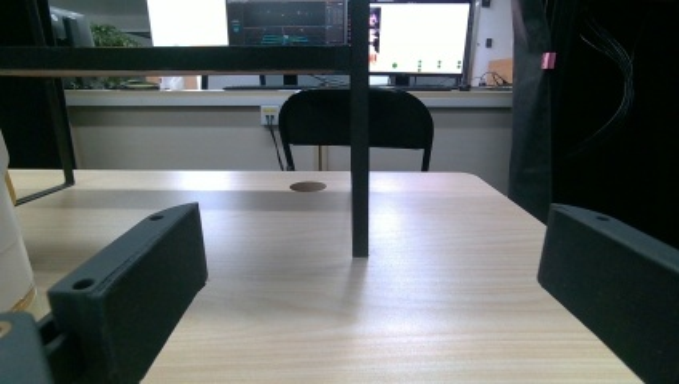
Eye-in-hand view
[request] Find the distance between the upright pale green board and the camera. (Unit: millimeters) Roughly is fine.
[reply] I can't see the upright pale green board here.
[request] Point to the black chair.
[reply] (321,119)
